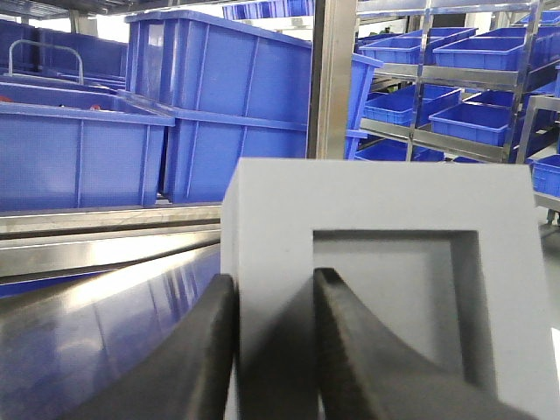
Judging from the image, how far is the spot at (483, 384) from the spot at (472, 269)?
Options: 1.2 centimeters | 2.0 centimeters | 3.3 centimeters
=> 3.3 centimeters
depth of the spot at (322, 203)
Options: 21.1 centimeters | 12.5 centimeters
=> 12.5 centimeters
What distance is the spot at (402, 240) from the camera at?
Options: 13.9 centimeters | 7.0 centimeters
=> 13.9 centimeters
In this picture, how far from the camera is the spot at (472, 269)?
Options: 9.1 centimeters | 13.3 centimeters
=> 13.3 centimeters
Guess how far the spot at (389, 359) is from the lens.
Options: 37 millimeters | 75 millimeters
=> 75 millimeters
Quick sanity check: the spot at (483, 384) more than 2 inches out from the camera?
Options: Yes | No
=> Yes
